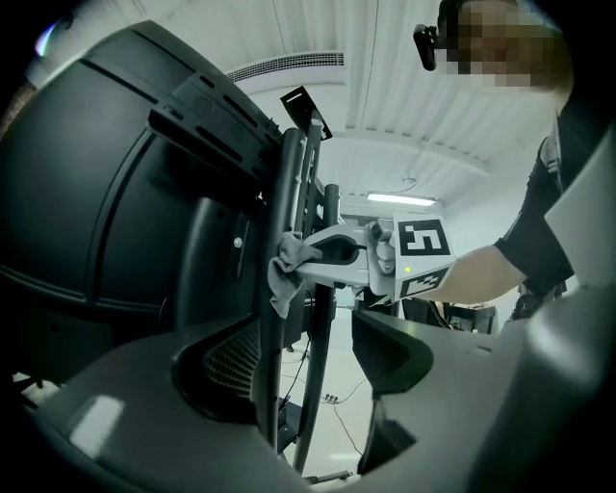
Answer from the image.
Query: depth check: the point at (x=364, y=231) vs the point at (x=236, y=212), which is farther
Result: point at (x=236, y=212)
Query: Quick check: how far is the point at (x=356, y=249) from the point at (x=341, y=319) in cm? Leave out the unit.
Result: 237.5
Query: How far is the point at (x=321, y=165) from me, looking through this camera in cm? Leave out the unit.
Result: 223.9
